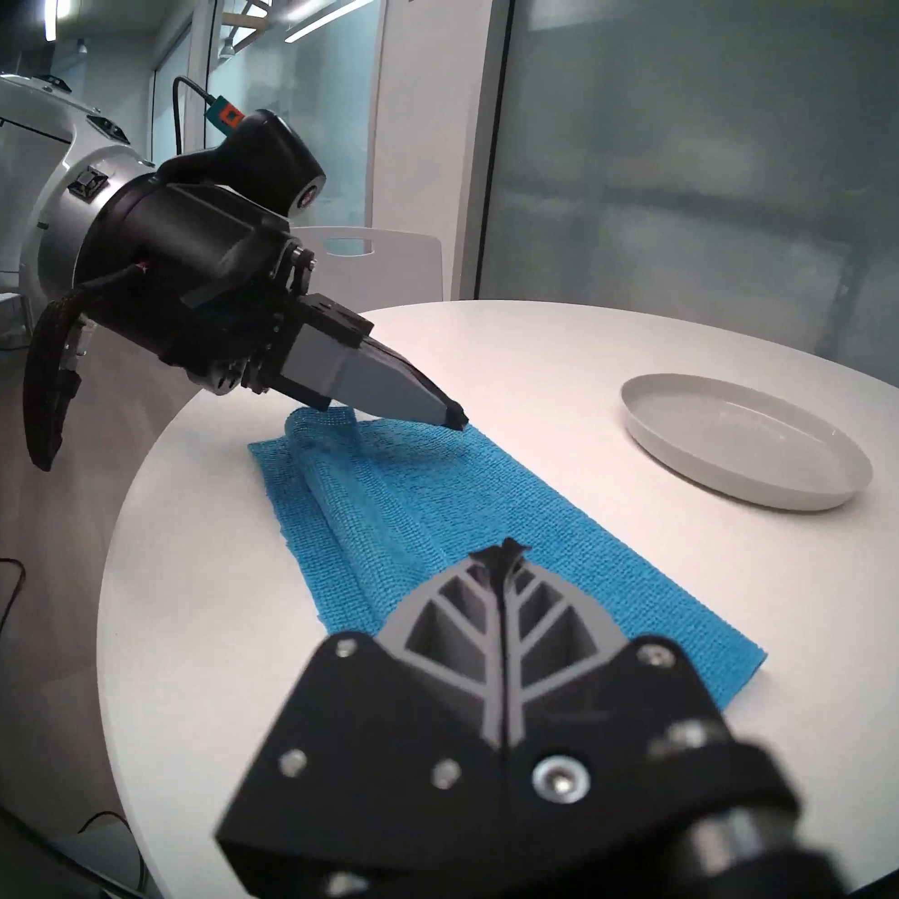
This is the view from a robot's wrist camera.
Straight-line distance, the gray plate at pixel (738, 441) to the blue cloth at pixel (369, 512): 27.7 cm.
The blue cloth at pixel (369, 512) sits 18.2 cm from the camera.
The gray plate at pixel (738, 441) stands 2.1 cm high.
